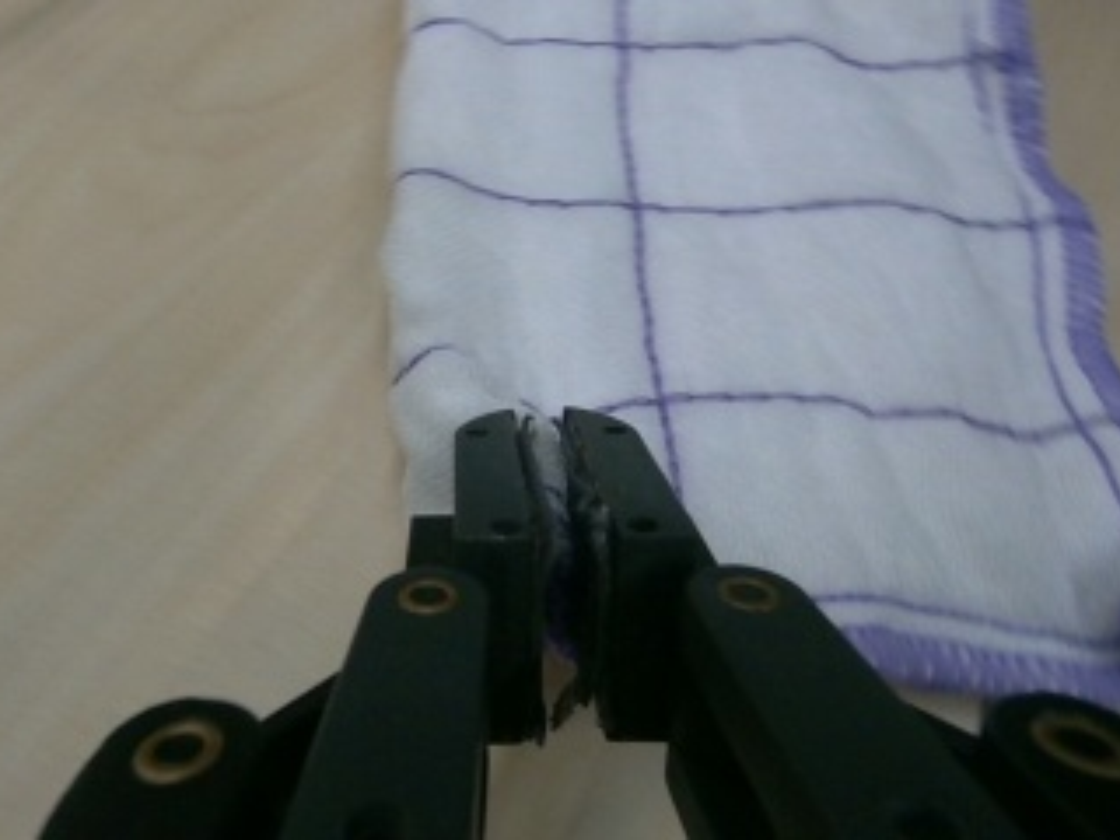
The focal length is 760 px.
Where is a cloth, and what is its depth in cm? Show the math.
Position in the image: (743, 236)
Edge pixels: (393, 351), (1107, 351)
Size in pixels = 1107 − 393 = 714 px
True size ≈ 13.6 cm
Depth = focal length × true size ÷ size in pixels = 760 × 13.6 ÷ 714 = 14.5 cm
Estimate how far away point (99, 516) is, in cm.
12.5
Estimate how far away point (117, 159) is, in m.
0.159
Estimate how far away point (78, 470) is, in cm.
12.8
